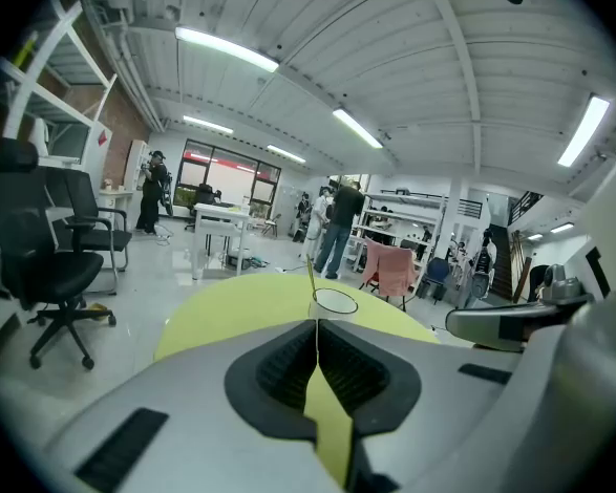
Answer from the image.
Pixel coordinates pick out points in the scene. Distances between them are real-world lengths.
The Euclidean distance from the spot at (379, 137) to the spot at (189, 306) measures 419.3 centimetres.
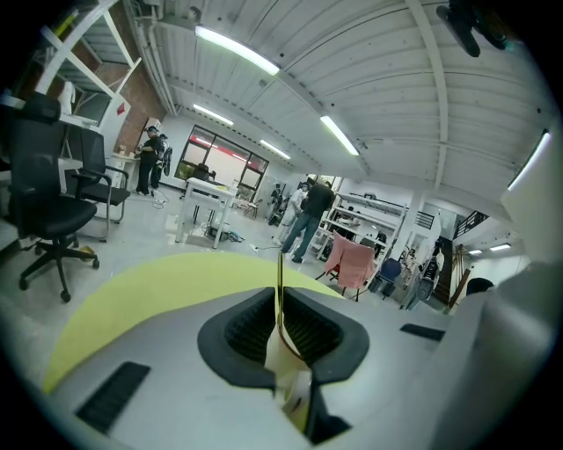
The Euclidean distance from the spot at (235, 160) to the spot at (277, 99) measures 314.5 centimetres.
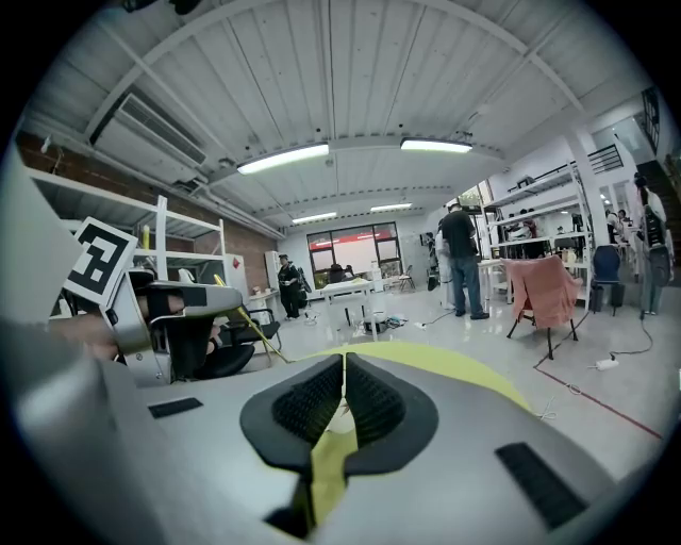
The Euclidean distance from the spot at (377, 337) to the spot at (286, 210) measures 404.7 centimetres.
